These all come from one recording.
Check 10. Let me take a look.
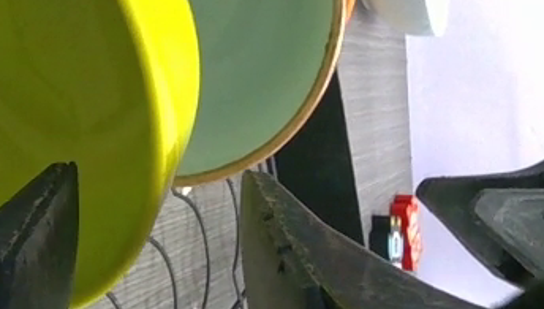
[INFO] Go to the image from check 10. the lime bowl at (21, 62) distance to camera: 16 centimeters.
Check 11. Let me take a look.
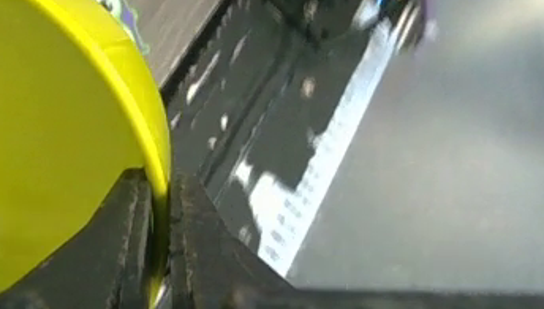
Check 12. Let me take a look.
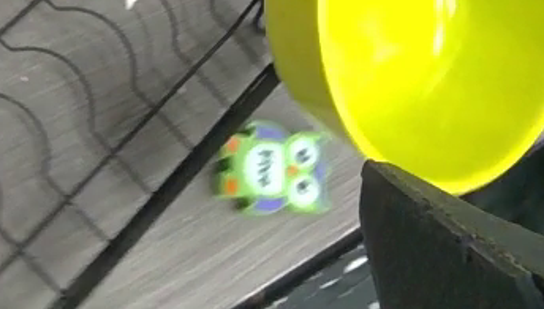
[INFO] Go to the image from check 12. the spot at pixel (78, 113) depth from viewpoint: 38 centimeters.
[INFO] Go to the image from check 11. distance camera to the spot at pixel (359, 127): 51 centimeters.
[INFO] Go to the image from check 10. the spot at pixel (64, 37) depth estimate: 16 centimeters.
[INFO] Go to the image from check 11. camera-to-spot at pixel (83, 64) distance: 17 centimeters.
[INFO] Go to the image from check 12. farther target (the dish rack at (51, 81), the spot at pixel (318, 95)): The dish rack at (51, 81).
